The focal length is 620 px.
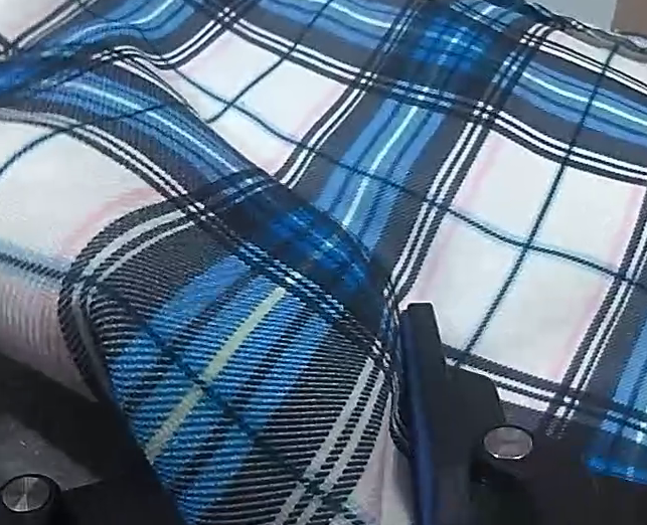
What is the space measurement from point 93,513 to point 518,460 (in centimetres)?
5.9

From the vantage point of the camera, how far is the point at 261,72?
16.0 cm

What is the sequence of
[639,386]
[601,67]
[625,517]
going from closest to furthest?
[625,517], [639,386], [601,67]

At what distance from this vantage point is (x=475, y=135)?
14.6 cm

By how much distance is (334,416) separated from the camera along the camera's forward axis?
85 mm

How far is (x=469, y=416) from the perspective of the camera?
0.310 ft

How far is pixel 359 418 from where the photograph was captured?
0.09 metres

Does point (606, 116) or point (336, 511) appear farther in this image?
point (606, 116)

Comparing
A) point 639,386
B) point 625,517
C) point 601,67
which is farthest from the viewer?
point 601,67

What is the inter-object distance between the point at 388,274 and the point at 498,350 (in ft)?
0.09

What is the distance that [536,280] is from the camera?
0.13 meters

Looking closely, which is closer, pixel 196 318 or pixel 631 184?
pixel 196 318

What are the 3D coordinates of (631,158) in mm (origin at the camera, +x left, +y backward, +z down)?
(-76, -137, -24)

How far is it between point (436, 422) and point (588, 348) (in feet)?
0.15

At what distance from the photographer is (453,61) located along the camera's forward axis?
0.16 metres

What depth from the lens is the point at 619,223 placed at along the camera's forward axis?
0.429ft

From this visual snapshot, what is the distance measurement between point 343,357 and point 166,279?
2.9 cm

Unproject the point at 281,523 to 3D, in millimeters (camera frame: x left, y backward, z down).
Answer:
(6, -77, 35)

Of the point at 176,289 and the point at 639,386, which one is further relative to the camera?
the point at 639,386

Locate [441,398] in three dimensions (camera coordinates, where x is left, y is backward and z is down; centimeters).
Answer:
(-1.9, -9.8, 2.3)

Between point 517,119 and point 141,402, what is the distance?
115 mm

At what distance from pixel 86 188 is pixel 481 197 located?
89 millimetres

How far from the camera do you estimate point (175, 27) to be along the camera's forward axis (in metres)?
0.16
